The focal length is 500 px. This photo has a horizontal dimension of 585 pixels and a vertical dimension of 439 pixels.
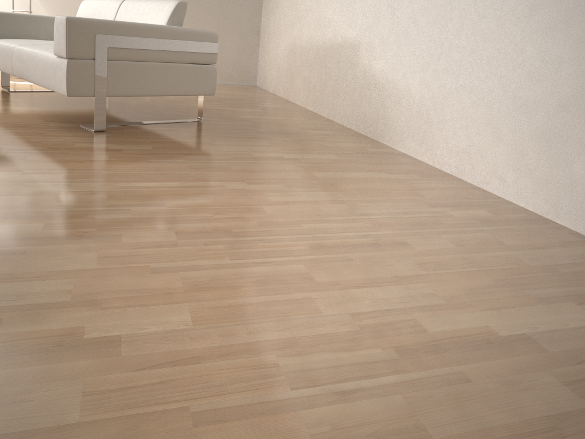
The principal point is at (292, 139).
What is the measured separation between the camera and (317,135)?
308cm

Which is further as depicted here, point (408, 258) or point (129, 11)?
point (129, 11)

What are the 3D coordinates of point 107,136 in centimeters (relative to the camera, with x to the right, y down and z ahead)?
(-94, -2, 254)

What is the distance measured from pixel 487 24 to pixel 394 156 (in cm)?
83

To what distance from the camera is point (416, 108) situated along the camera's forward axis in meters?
2.70

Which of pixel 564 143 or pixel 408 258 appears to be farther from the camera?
pixel 564 143

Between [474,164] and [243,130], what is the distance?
4.51 ft

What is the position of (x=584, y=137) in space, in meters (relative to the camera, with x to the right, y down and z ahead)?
(1.00, -0.01, 1.71)

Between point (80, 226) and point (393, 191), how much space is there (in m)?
1.18

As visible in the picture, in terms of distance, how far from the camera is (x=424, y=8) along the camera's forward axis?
2645 millimetres

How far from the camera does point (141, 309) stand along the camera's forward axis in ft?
3.33

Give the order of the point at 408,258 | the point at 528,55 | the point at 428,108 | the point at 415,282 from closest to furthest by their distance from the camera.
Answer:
1. the point at 415,282
2. the point at 408,258
3. the point at 528,55
4. the point at 428,108

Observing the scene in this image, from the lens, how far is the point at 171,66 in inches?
112

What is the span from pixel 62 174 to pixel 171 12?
1411mm

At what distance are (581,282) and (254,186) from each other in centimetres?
111

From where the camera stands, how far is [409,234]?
1.57 m

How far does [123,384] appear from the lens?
2.62 feet

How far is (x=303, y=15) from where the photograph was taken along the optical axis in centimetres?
442

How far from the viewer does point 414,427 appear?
76cm

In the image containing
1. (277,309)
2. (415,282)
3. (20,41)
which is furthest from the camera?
(20,41)

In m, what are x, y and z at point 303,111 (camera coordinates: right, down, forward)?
(0.09, -0.23, 4.08)

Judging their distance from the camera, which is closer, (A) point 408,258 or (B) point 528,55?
(A) point 408,258

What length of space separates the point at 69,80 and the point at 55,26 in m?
0.30
